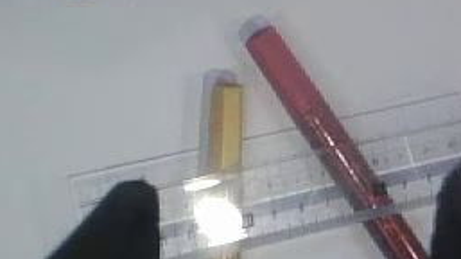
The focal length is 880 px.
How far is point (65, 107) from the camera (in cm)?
30.8
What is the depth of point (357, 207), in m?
0.328
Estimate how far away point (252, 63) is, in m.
0.323
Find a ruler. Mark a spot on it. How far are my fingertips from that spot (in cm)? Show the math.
Where the fingertips would meet: pixel (298, 239), depth ~ 12.0 cm
Ruler: pixel (284, 196), depth ~ 32.6 cm
Forward = object depth - fingertip depth = 32.6 - 12.0 = 20.6 cm
Right of the fingertips ~ -0.1 cm
Down from the fingertips ~ 3.8 cm
Distance = sqrt(forward**2 + right**2 + down**2) = sqrt(20.6**2 + (-0.1)**2 + 3.8**2) = 20.9 cm
